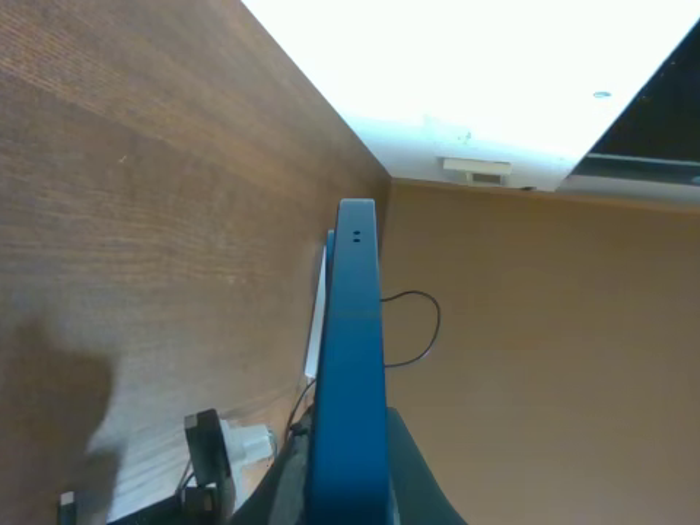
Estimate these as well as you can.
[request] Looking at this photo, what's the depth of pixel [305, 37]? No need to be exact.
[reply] About 19 in from the camera.
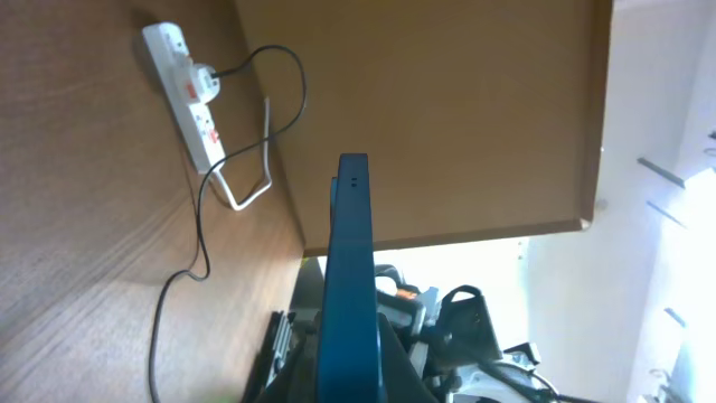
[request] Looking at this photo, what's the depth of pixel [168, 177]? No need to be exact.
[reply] About 18 in from the camera.
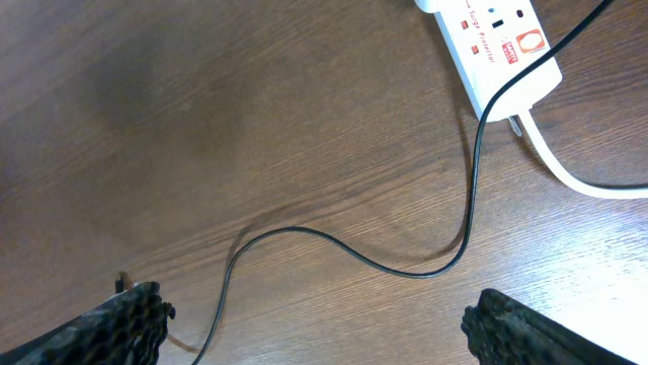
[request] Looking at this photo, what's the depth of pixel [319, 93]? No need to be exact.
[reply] About 13 in from the camera.
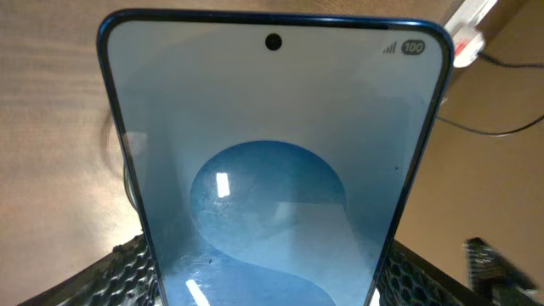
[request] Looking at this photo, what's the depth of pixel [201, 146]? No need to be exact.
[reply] About 3 in from the camera.
